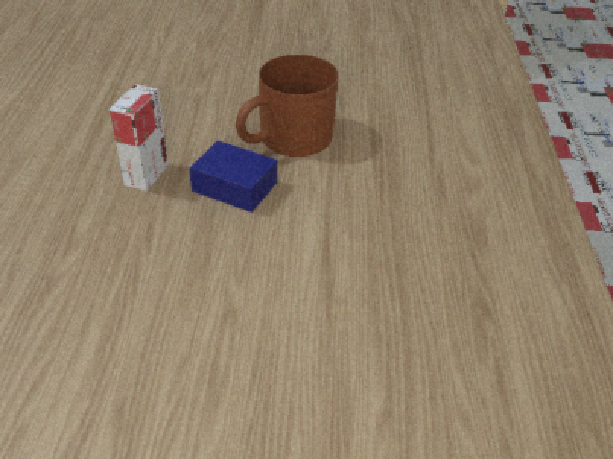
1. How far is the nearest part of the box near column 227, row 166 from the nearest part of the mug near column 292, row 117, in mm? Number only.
15
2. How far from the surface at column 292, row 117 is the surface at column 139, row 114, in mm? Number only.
150
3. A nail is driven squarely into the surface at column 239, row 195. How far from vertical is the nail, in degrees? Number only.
90
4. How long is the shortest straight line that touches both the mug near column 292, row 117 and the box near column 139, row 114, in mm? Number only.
70
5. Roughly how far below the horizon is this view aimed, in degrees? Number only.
43
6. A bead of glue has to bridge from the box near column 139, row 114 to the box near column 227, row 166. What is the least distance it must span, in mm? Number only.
40
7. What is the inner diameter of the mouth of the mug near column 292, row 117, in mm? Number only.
77
